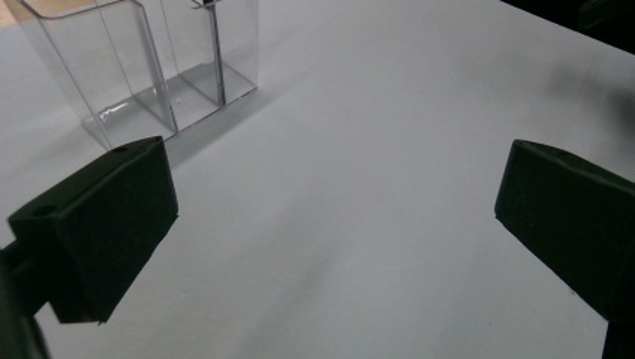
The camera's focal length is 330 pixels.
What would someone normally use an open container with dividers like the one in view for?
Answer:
It is normally used to keep small items sorted and stored in separate sections.
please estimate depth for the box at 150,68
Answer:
~189 mm.
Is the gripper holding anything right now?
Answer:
No, its jaws are open with nothing between them.
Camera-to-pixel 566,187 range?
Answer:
~68 mm.
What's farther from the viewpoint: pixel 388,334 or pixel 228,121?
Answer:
Pixel 228,121.
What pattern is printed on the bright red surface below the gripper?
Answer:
The surface below the gripper isn't red or patterned; it is plain and whitish-grey.
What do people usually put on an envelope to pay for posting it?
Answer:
A postage stamp
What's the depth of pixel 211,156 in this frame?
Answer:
~235 mm.
